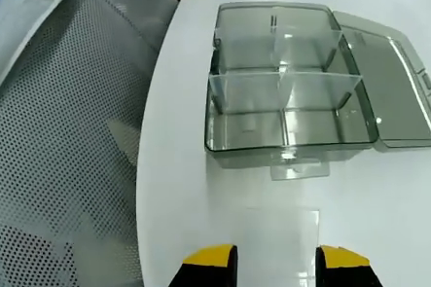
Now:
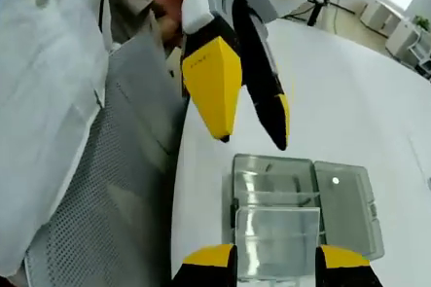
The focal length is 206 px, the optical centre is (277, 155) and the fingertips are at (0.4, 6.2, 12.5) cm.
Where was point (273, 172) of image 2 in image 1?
[280, 28]
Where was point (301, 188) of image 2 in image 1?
[322, 48]
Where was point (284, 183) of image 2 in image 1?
[298, 42]
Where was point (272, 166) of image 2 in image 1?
[277, 19]
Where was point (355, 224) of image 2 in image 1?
[404, 96]
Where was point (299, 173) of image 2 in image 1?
[316, 33]
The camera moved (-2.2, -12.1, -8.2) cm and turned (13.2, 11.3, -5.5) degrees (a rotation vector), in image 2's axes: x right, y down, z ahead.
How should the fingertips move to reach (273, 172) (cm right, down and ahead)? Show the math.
Same point in image 1: (280, 28)
Lens distortion: too large to triangulate
Depth by eye ≈ 31.9 cm
Right of the camera = (x - centre x) × depth / focal length = (273 - 277) × 31.9 / 206 = -0.6 cm
Down from the camera = (y - centre y) × depth / focal length = (172 - 155) × 31.9 / 206 = 2.6 cm
From the fingertips = (right, down, depth) - fingertips = (-0.6, 2.6, 31.9) - (0.4, 6.2, 12.5) = (-1.0, -3.6, 19.4) cm
Between the fingers? no
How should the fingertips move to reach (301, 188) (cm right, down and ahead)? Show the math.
Same point in image 1: (322, 48)
Lens distortion: too large to triangulate
Depth by eye ≈ 32.1 cm
Right of the camera = (x - centre x) × depth / focal length = (301 - 277) × 32.1 / 206 = 3.7 cm
Down from the camera = (y - centre y) × depth / focal length = (188 - 155) × 32.1 / 206 = 5.1 cm
From the fingertips = (right, down, depth) - fingertips = (3.7, 5.1, 32.1) - (0.4, 6.2, 12.5) = (3.3, -1.1, 19.6) cm
Between the fingers? no
